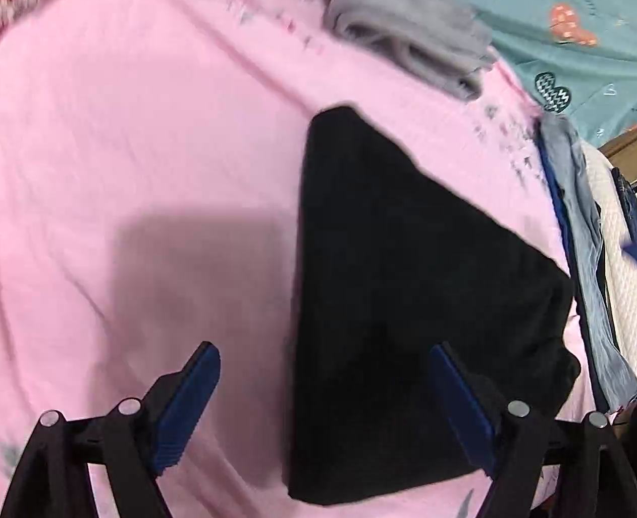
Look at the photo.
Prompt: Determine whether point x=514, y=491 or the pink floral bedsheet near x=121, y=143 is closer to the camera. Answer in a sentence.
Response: That would be point x=514, y=491.

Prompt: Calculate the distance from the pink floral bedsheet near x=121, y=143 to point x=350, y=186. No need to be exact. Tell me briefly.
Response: Roughly 15 cm in a straight line.

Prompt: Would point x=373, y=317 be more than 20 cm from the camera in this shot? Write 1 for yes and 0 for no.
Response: 0

